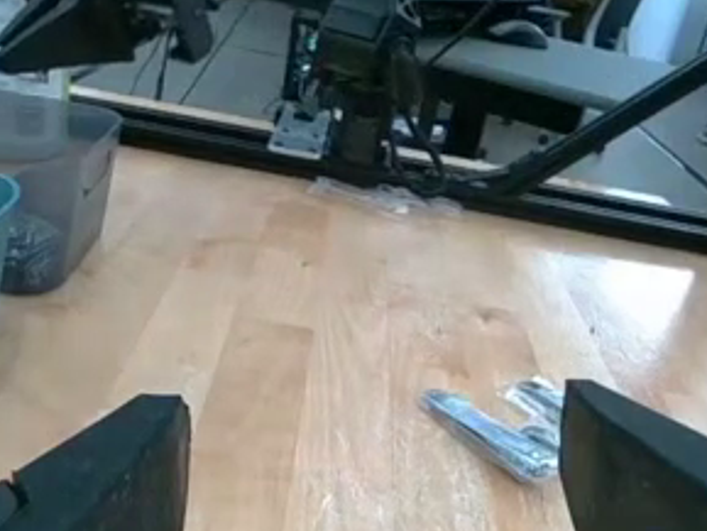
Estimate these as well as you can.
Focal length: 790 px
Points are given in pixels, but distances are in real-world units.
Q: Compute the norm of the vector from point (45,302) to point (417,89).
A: 16.1 inches.
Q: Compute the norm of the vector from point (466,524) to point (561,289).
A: 11.8 inches.
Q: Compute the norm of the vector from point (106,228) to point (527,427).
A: 12.4 inches.
